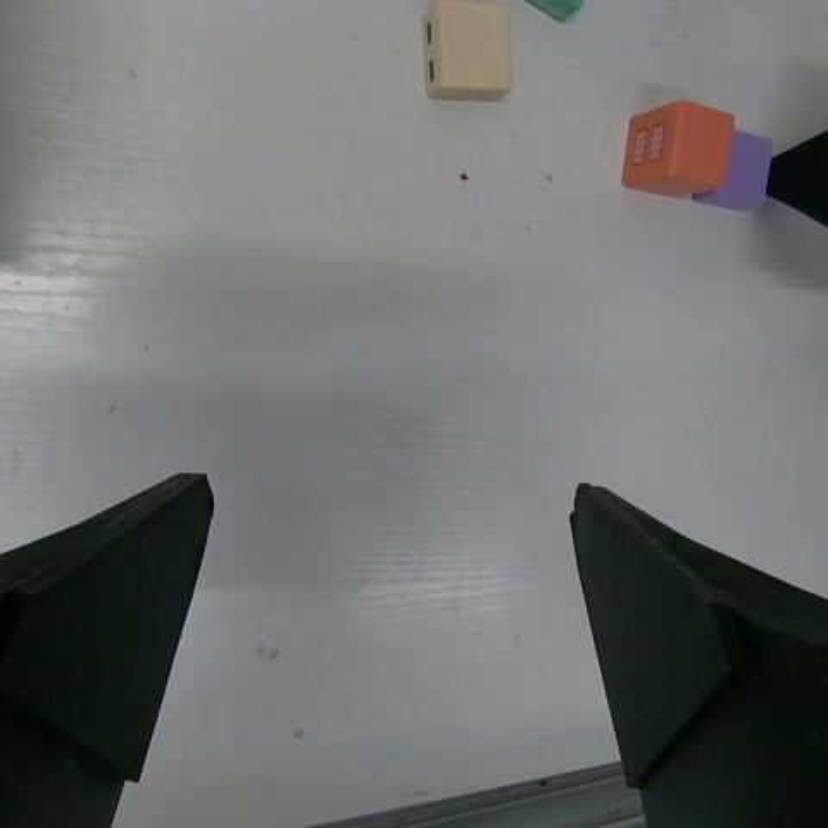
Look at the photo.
Relative to the orange-red cube at x=680, y=142, is the gripper positioned on the left or the right in this image?
=> Left
Relative to the pale wood block at x=466, y=33, is the gripper positioned on the left or the right in this image?
=> Left
